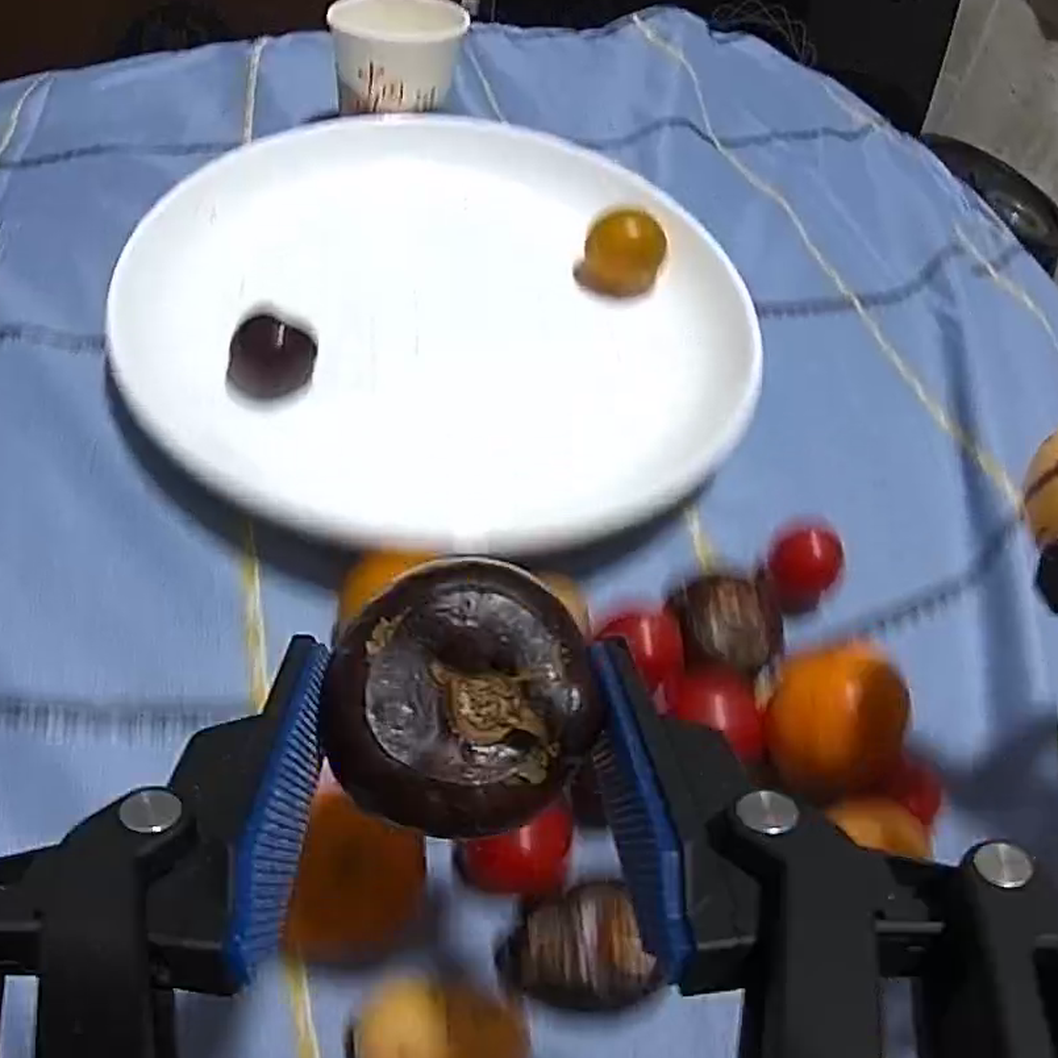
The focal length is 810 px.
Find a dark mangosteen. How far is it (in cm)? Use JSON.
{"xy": [463, 696], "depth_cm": 10.5}
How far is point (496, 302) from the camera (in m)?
0.342
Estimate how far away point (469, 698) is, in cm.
10.5
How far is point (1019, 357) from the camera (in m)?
0.366
